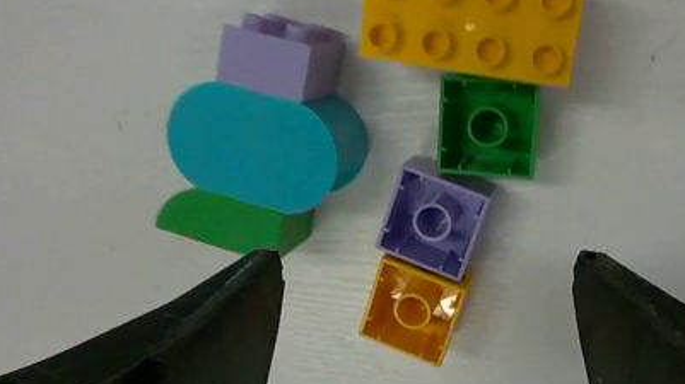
Tell me how wide the small orange lego at (414, 311) is.
1: 0.8 in
2: 3.0 in
3: 1.3 in
4: 2.0 in
-> 3
Tell me how wide the rounded teal lego at (246, 145) is.
1: 2.2 in
2: 1.4 in
-> 2
Tell me how wide the lilac four-stud brick at (272, 55) is.
1: 1.0 in
2: 1.9 in
3: 0.5 in
-> 1
How long is the rounded teal lego at (246, 145), measured along its longest visible side?
1: 2.7 in
2: 1.6 in
-> 1
The length of the lilac four-stud brick at (272, 55) is what?
1: 1.0 in
2: 1.6 in
-> 2
Depth of the green brick at (489, 116) from the viewer?
1: 8.6 in
2: 5.1 in
3: 14.5 in
-> 1
